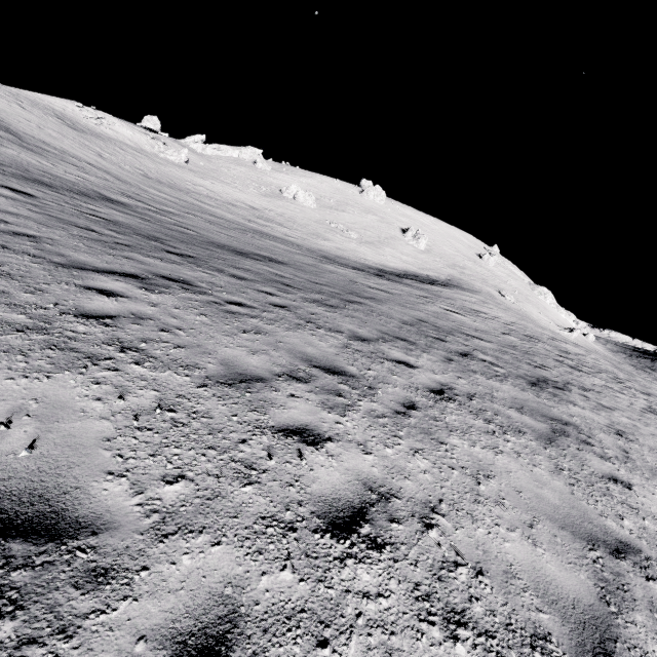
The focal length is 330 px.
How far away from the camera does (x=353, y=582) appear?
2369 millimetres

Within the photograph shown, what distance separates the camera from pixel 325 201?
224 ft

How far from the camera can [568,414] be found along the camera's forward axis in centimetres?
820

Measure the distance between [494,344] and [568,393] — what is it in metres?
3.73

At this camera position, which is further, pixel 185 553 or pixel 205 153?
pixel 205 153

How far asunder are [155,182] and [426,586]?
138ft

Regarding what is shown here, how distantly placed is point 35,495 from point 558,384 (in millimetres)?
13061

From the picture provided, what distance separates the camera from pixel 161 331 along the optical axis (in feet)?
15.4

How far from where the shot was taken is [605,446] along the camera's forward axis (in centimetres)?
708

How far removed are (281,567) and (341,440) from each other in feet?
5.40

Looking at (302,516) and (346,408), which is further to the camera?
(346,408)

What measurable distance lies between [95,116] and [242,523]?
64.8 meters

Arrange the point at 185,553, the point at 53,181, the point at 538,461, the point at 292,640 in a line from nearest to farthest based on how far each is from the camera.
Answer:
the point at 292,640
the point at 185,553
the point at 538,461
the point at 53,181

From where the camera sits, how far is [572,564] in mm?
3375

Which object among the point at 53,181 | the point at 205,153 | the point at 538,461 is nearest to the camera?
the point at 538,461

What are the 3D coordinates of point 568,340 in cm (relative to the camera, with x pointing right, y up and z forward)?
(2109, -104, 2891)

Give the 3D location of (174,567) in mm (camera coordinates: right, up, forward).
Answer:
(-957, -1479, 2035)

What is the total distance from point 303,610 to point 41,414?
8.21 feet

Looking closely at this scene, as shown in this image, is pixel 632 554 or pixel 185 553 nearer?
pixel 185 553

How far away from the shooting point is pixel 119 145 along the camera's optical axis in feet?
143

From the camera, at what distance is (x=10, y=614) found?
1594 mm

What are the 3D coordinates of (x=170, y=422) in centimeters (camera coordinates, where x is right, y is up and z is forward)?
(-149, -89, 311)

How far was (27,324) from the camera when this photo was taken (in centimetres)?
374
